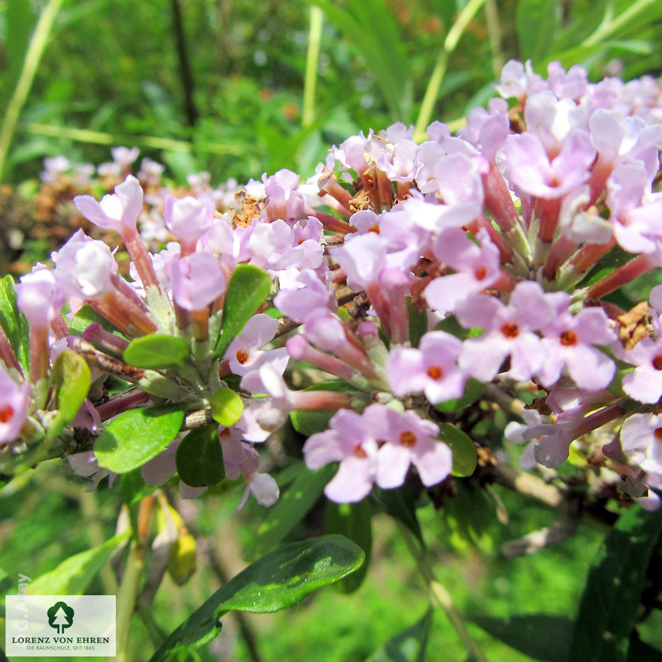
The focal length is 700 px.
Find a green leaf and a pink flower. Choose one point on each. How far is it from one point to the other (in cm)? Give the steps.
Green leaf: pixel (76, 570), depth ≈ 9.3 cm
Pink flower: pixel (506, 333), depth ≈ 5.9 cm
Difference in the image plane ≈ 5.7 cm
Depth difference = 9.3 - 5.9 = 3.4 cm
Distance = sqrt(difference in the image plane^2 + depth difference^2) = sqrt(5.7^2 + 3.4^2) = 6.6 cm
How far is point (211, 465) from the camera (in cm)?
6.9
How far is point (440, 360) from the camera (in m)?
0.06
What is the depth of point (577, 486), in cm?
10.0
